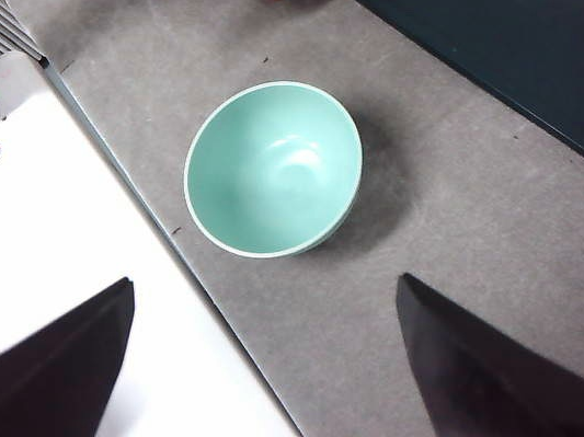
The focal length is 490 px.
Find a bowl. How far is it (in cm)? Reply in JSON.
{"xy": [273, 169], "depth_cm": 37.1}
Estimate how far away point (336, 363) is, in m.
0.314
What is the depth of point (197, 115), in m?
0.419
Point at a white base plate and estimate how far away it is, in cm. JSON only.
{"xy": [37, 239], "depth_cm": 42.9}
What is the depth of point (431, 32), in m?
0.366
